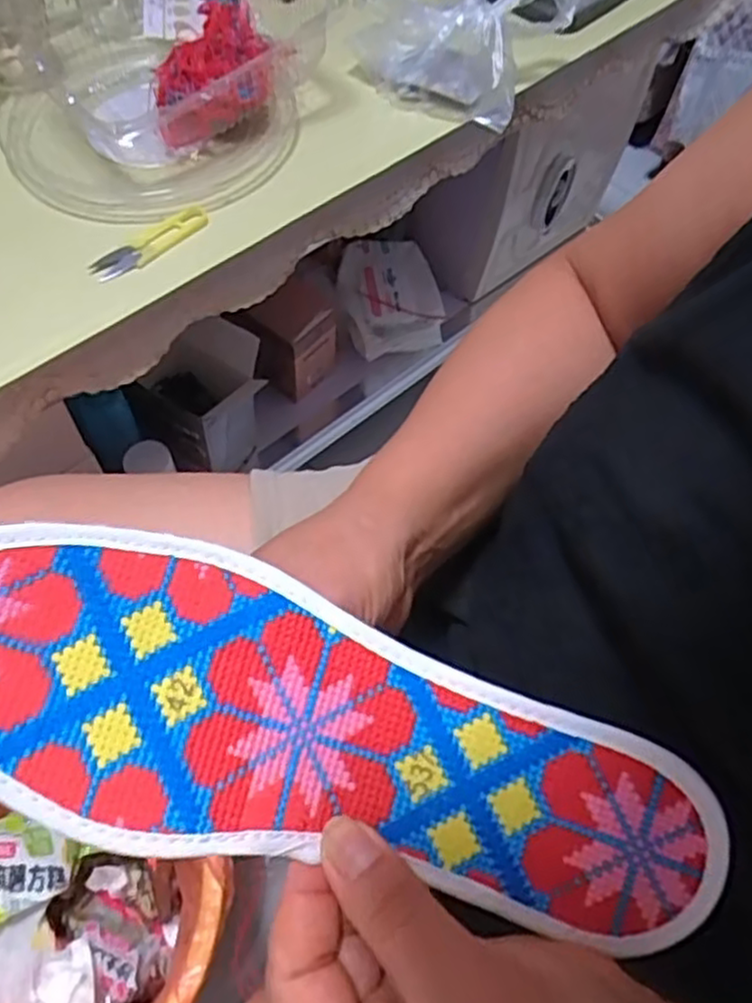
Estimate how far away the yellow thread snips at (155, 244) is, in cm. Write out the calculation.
Edge pixels: (95, 278), (206, 212)
True size ≈ 9.4 cm
Size in the image = √((206 − 95)² + (278 − 212)²) = 129 px
Focal length ≈ 720 px
Distance = focal length × true size ÷ size in the image = 720 × 9.4 ÷ 129 = 52.5 cm
